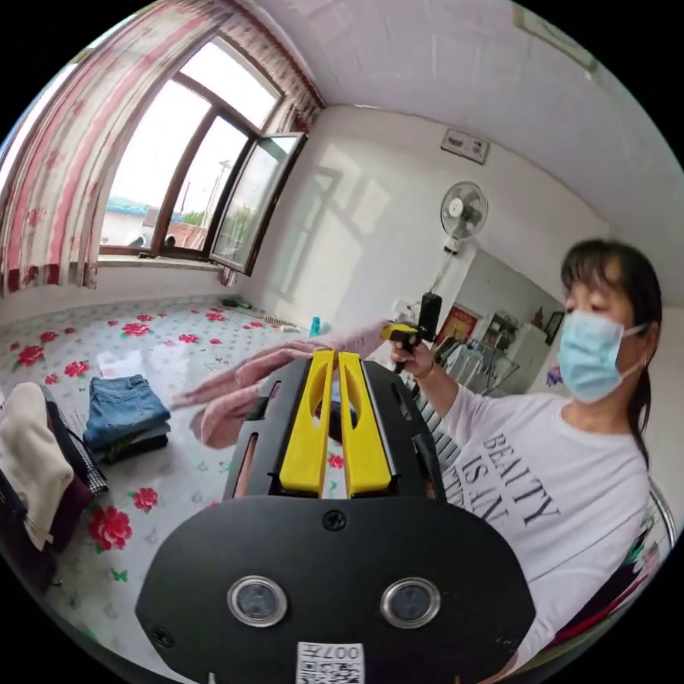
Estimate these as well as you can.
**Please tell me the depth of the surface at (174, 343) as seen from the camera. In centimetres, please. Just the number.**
107.1

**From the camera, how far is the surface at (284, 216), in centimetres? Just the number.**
195.6

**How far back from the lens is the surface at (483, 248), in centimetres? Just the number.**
151.7

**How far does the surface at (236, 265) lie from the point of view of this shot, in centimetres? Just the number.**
177.0

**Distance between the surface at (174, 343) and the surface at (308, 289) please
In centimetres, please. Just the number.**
128.8

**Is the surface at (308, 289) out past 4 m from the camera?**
nope

